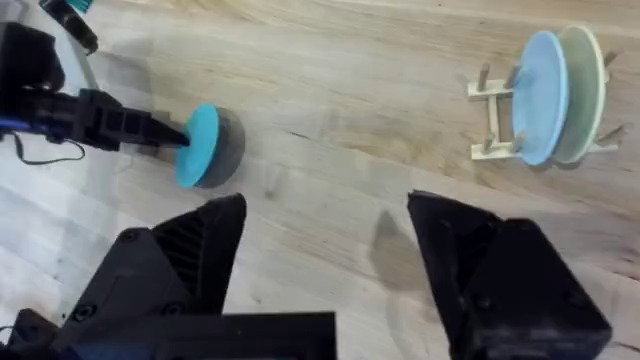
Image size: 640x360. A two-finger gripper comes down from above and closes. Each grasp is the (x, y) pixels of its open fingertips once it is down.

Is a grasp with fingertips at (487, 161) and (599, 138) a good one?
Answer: No

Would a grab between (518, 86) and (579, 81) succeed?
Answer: Yes

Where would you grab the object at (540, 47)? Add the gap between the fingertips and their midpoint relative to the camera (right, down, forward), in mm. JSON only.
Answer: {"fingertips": [[479, 128], [574, 64]], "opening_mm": 88, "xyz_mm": [167, -64, 303]}

